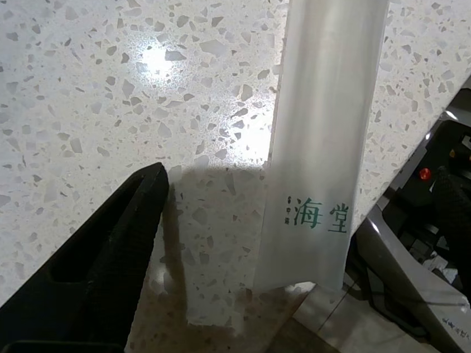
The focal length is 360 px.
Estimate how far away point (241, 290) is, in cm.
13.5
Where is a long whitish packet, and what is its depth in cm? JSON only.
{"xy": [326, 131], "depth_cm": 11.4}
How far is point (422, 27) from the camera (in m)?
0.14
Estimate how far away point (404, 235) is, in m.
0.78
